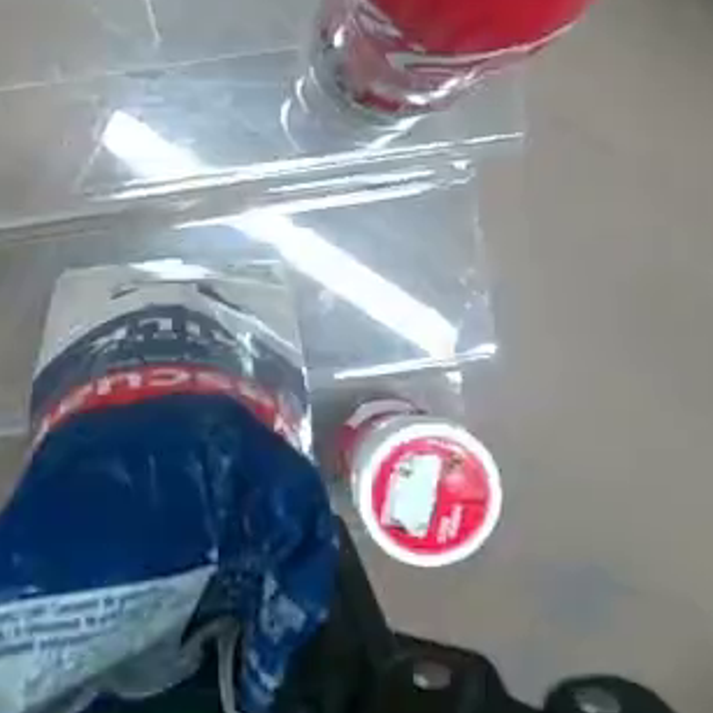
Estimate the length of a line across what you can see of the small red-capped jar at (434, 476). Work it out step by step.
True span ~ 5.5 cm
Opposite edges: (352, 499), (493, 461)
Span in pixels = sqrt((493 - 352)**2 + (499 - 461)**2) = 146 px
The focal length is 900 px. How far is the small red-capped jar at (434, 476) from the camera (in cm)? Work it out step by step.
Distance from the camera = focal length * true span / span in pixels = 900 * 5.5 / 146 = 33.9 cm
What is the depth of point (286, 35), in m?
0.29
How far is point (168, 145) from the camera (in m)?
0.29
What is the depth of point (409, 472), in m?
0.34
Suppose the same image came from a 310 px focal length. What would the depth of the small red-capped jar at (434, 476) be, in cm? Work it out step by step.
Distance from the camera = focal length * true span / span in pixels = 310 * 5.5 / 146 = 11.7 cm
